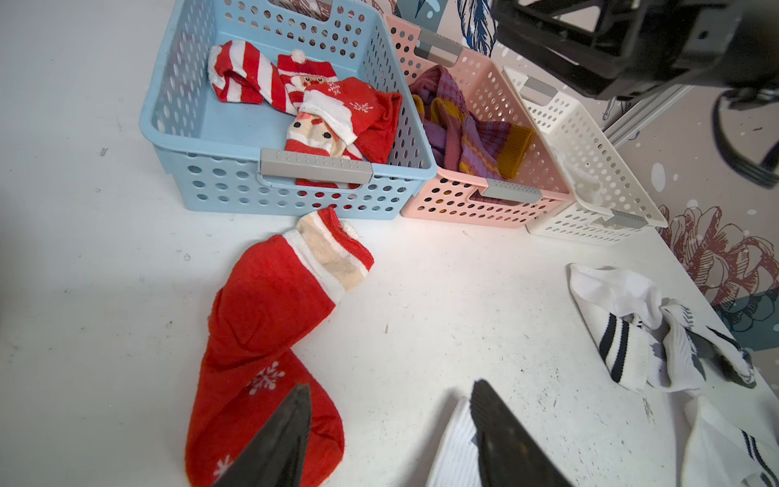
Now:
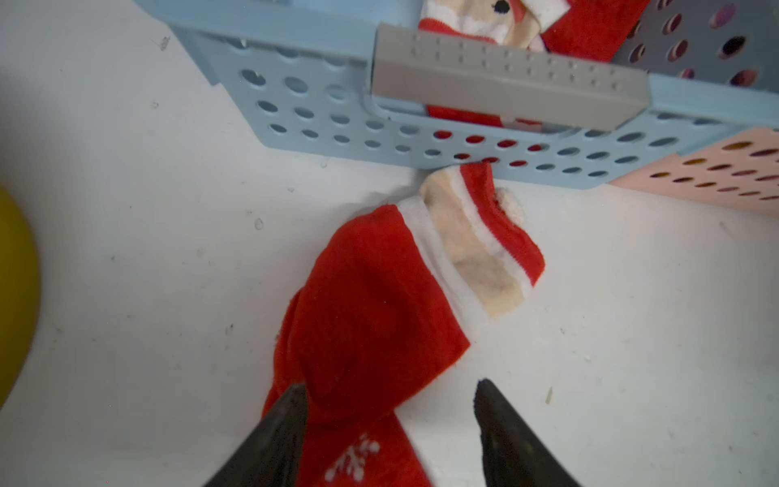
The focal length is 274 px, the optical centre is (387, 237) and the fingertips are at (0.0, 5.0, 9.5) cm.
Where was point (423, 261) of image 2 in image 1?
[301, 262]
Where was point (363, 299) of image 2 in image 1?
[265, 287]
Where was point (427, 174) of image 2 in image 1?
[299, 218]
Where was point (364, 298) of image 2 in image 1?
[266, 286]
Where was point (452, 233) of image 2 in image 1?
[318, 247]
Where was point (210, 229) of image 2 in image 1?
[148, 264]
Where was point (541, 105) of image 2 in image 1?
[338, 176]
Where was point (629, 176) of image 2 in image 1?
[407, 210]
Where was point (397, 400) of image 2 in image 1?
[292, 342]
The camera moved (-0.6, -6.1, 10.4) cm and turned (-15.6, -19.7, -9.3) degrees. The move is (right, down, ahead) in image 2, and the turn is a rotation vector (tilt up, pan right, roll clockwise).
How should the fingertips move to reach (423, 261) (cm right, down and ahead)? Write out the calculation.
In image 1: (301, 262)
Lens distortion: small
Without the rotation = (301, 262) rotated by (15.6, 19.7, 9.3) degrees = (401, 181)
Disparity in y = 181 - 261 = -80 px
Pixels from centre = 181 - 237 = -56 px
Depth = (focal length × move down - pixels from centre × move ahead) / disparity = (274 × (-6.1) - (-56) × 10.4) / (-80) = (-1671.4 - (-582.4)) / (-80) = -1089 / (-80) = 13.6 cm
Right of the camera = (x - centre x) × depth / focal length = (423 - 387) × 13.6 / 274 = 1.8 cm
Down from the camera = (y - centre y) × depth / focal length = (261 - 237) × 13.6 / 274 = 1.2 cm
Offset = (right, down, depth) - fingertips = (1.8, 1.2, 13.6) - (0.0, 5.0, 9.5) = (1.8, -3.8, 4.1) cm
Would the fingertips close on that exact spot? no
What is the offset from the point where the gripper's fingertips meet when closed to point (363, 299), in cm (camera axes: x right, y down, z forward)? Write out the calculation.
In image 1: (265, 287)
Lens distortion: small
Without the rotation = (265, 287) rotated by (15.6, 19.7, 9.3) degrees = (367, 199)
Disparity in y = 199 - 299 = -100 px
Pixels from centre = 199 - 237 = -38 px
Depth = (focal length × move down - pixels from centre × move ahead) / disparity = (274 × (-6.1) - (-38) × 10.4) / (-100) = (-1671.4 - (-395.2)) / (-100) = -1276.2 / (-100) = 12.8 cm
Right of the camera ≈ -1.1 cm
Down from the camera ≈ 2.7 cm
Offset = (right, down, depth) - fingertips = (-1.1, 2.7, 12.8) - (0.0, 5.0, 9.5) = (-1.1, -2.3, 3.3) cm
Would the fingertips close on that exact spot? no
